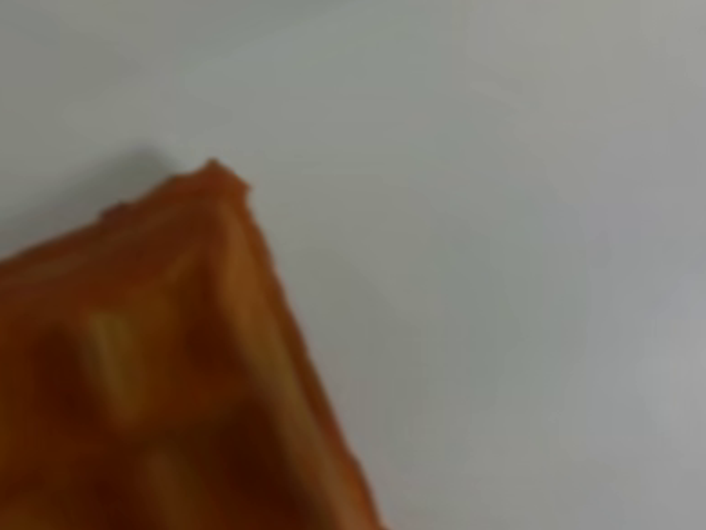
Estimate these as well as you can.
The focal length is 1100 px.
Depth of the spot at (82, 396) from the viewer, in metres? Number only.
0.153
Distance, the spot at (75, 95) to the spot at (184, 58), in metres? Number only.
0.019
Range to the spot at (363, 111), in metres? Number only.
0.187
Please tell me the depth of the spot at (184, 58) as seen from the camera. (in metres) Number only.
0.181
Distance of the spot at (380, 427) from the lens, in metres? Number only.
0.187
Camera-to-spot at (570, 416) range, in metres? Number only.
0.194
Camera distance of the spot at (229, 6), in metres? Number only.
0.183
